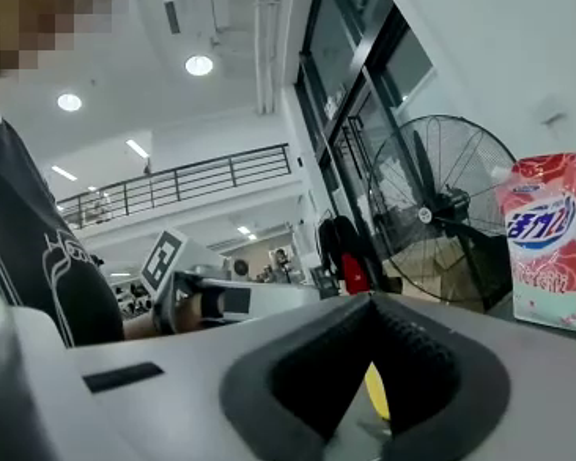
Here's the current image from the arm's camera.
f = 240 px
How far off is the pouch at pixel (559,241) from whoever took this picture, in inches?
It's 6.9 in away.
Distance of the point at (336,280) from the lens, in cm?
Roughly 353.0 cm from the viewpoint.
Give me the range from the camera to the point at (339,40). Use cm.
The depth is 247.0 cm.
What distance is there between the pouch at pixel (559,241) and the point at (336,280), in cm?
Estimated: 344.9 cm.
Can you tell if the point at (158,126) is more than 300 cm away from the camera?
yes
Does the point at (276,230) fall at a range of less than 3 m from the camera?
no
